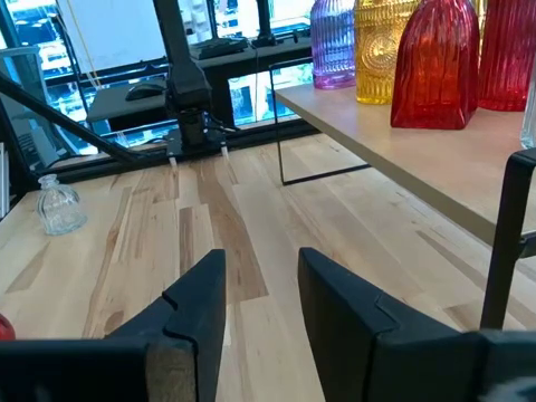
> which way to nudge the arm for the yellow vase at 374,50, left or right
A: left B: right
B
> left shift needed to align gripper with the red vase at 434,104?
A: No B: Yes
A
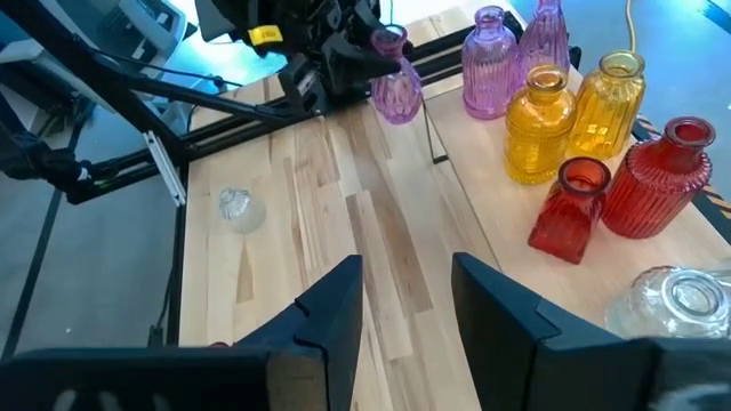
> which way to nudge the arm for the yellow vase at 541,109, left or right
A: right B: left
A
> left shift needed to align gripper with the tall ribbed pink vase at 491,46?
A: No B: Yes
A
